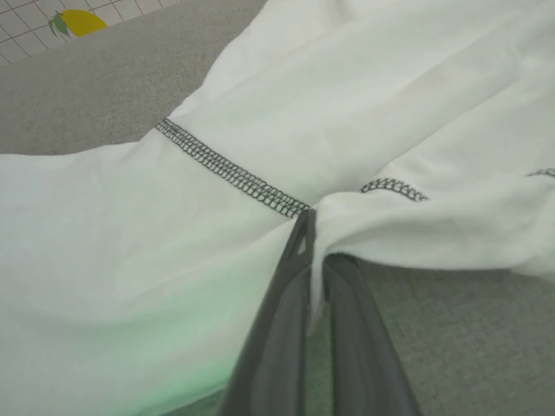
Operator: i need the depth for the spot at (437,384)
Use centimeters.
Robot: approximately 9 cm
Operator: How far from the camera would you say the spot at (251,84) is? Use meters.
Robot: approximately 0.14 m
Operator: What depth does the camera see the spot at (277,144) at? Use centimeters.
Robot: approximately 13 cm
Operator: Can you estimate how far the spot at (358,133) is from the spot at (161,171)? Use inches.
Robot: approximately 4 in
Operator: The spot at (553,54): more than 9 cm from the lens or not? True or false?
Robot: true
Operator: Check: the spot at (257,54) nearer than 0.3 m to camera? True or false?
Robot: true
